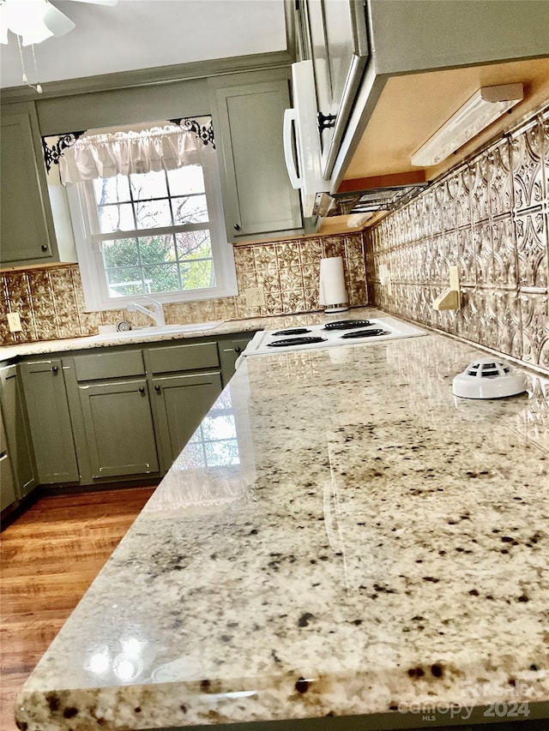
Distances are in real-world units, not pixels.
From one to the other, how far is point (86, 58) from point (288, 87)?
105cm

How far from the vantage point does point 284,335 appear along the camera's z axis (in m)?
2.40

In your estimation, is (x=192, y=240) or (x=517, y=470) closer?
(x=517, y=470)

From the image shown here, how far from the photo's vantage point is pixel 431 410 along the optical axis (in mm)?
944

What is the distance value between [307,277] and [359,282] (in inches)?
12.9

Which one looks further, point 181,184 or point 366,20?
point 181,184

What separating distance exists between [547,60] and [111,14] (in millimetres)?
2207

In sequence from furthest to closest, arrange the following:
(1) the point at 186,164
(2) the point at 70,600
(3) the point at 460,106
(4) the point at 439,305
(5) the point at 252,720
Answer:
1. (1) the point at 186,164
2. (2) the point at 70,600
3. (4) the point at 439,305
4. (3) the point at 460,106
5. (5) the point at 252,720

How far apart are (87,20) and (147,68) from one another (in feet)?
2.20

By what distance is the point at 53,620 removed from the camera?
2047mm

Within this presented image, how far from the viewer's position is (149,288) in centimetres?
371

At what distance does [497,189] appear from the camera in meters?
1.19

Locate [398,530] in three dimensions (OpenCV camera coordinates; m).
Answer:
(0.12, 0.15, 0.53)

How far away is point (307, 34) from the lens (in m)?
1.64

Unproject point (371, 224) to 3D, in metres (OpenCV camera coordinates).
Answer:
(0.53, -0.77, 3.10)

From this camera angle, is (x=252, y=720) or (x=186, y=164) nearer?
(x=252, y=720)

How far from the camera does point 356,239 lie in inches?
139

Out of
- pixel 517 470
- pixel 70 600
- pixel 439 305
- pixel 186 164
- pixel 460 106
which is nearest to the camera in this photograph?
pixel 517 470

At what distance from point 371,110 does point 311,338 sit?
1.30m

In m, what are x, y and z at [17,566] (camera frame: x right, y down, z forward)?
(-1.13, 0.89, 2.52)

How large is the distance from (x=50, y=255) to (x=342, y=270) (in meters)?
1.70

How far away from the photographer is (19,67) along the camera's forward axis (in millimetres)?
2832

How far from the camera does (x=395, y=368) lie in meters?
1.37
